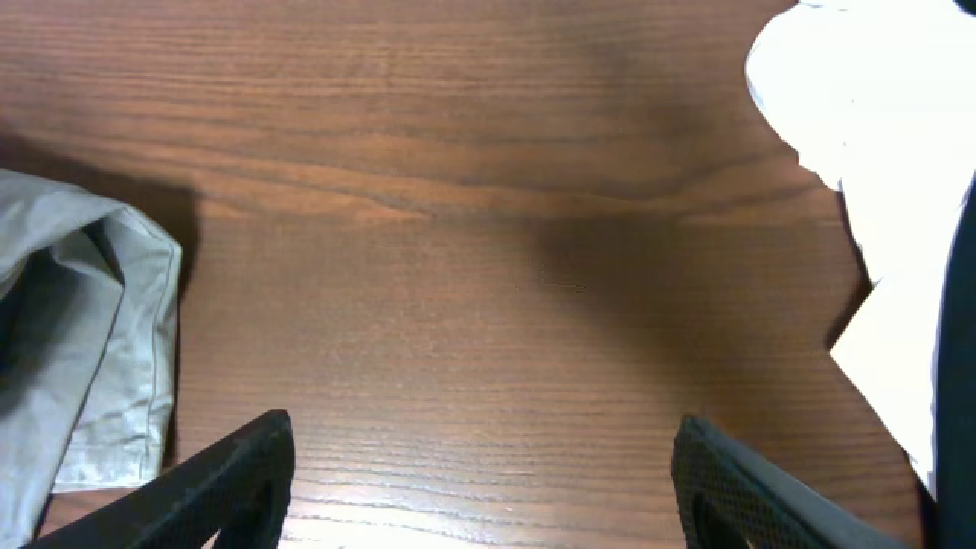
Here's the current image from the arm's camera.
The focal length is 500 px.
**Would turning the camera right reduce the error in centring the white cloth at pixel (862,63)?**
yes

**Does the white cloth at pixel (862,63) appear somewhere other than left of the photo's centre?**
yes

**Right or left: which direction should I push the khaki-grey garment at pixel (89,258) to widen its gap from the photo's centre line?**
left

